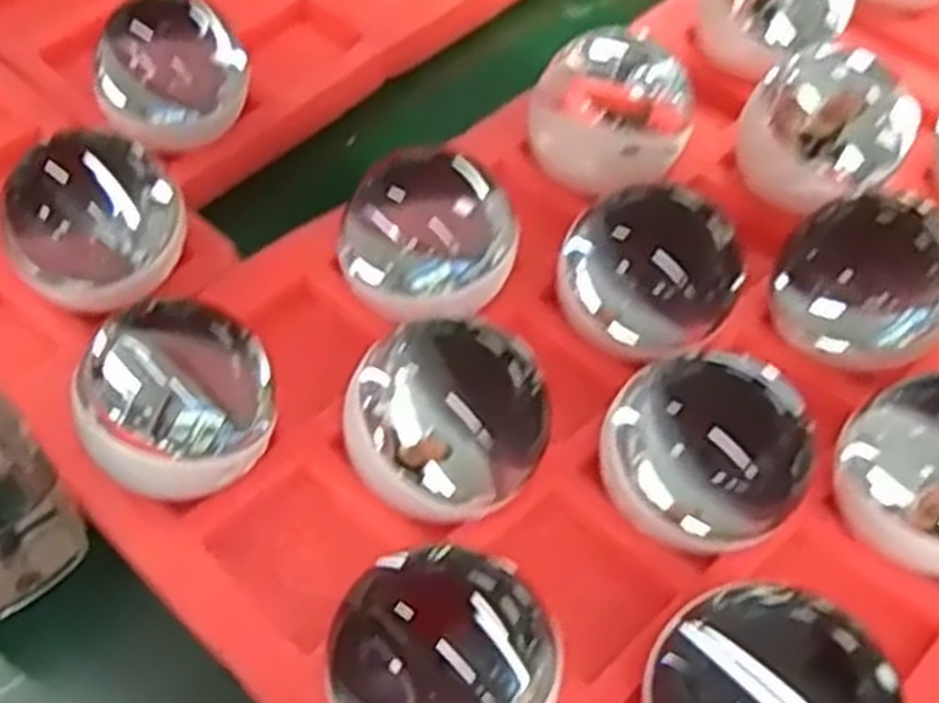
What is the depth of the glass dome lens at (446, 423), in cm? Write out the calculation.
Endpoints: (341, 421), (551, 421)
Physical size: about 8.0 cm
Apparent size = 551 - 341 = 210 px
Focal length: about 1030 px
Depth = focal length * physical size / apparent size = 1030 * 8.0 / 210 = 39.2 cm
